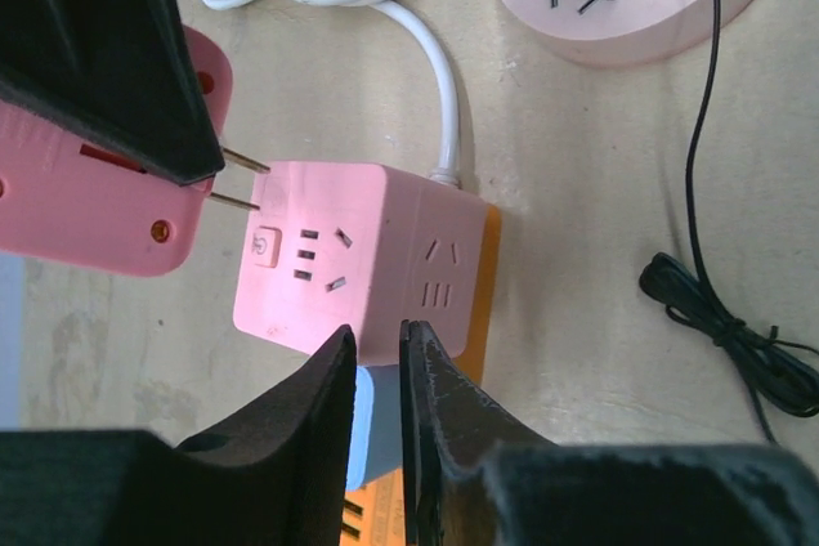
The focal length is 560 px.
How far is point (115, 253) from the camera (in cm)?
13.0
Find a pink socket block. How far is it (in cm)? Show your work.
Pixel: (83, 211)
Endpoints: (35, 257), (82, 140)
Size in the image = sqrt((82 - 35)^2 + (257 - 140)^2) = 126 px
Actual size: about 2.8 cm
Distance from the camera = focal length * actual size / size in the image = 560 * 2.8 / 126 = 12.4 cm
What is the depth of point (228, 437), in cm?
7.4
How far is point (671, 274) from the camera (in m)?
0.176
